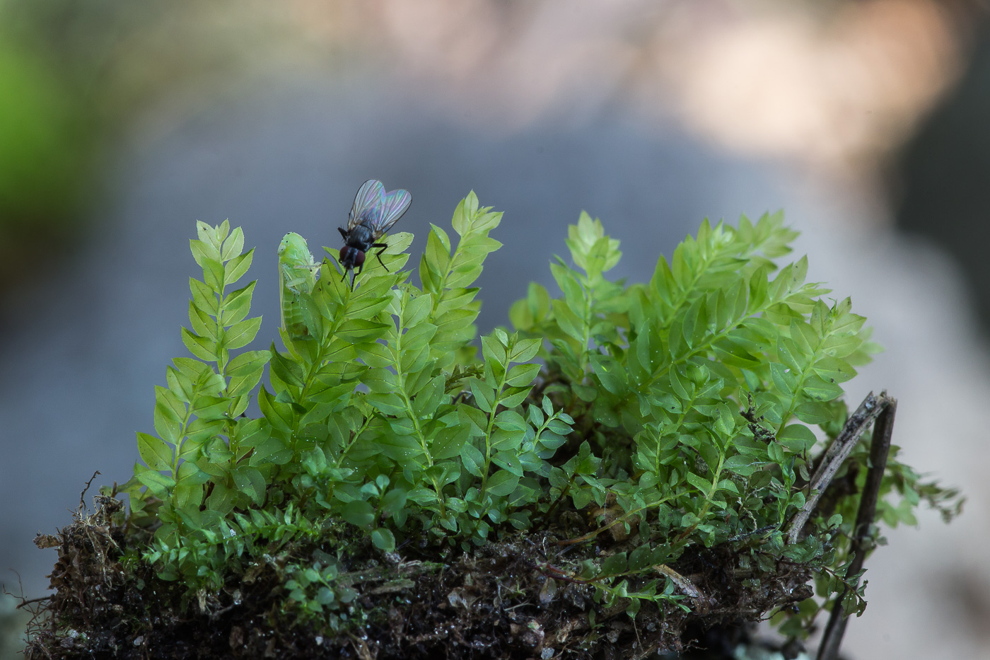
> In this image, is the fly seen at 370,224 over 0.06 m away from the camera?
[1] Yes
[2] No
2
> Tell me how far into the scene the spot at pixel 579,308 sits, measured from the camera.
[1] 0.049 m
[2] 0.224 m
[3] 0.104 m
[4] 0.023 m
1
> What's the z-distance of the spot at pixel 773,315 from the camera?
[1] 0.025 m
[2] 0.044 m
2
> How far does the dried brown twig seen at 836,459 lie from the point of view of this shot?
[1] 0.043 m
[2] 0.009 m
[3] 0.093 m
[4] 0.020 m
1
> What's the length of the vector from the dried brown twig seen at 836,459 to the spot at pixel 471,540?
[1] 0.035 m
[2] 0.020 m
2
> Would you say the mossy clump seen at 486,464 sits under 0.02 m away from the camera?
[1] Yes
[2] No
2
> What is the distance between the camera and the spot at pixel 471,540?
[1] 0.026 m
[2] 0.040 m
2
